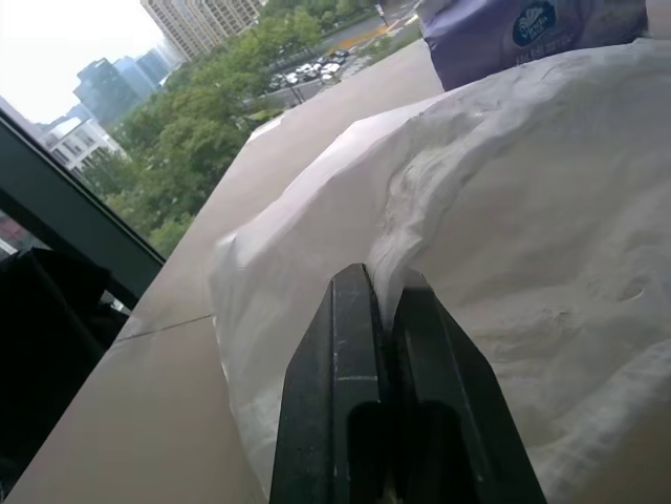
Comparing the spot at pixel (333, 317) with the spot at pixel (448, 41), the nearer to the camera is the spot at pixel (333, 317).
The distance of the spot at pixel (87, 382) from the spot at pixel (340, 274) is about 0.385 meters.
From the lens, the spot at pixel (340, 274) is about 0.081 meters away.
